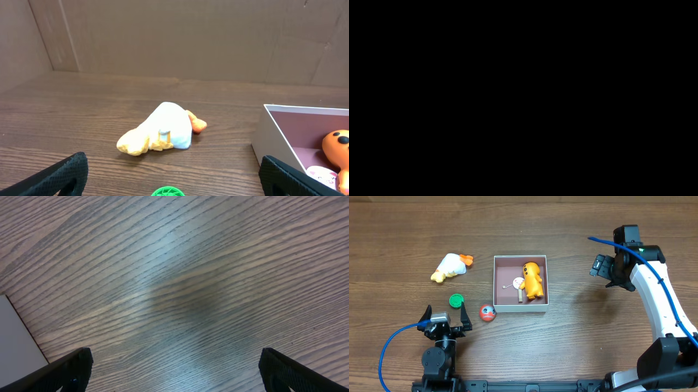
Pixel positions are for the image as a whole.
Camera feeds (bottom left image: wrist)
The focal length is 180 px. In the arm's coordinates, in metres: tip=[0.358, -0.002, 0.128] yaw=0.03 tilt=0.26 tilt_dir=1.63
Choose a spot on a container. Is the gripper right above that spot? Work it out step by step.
Container: at (15, 338)
Where the gripper would land: (174, 302)
Gap right in the image ≈ -0.198 m
Gap up in the image ≈ -0.043 m
Image right, in the arm's axes = (cos(yaw), sin(yaw)) = (cos(0.03), sin(0.03)) = (1.000, 0.030)
Image up, in the arm's axes = (-sin(yaw), cos(yaw)) = (-0.030, 1.000)
Move = gap right × image right + gap up × image up = -0.198 × (1.000, 0.030) + (-0.043) × (-0.030, 1.000) = (-0.197, -0.049) m
Target = tip + move = (0.358, -0.002) + (-0.197, -0.049) = (0.161, -0.051) m
Length of the move = √((-0.197)² + (-0.049)²) = 0.203 m
Lined up (within 0.02 m)? 0.203 ≥ 0.02, so no
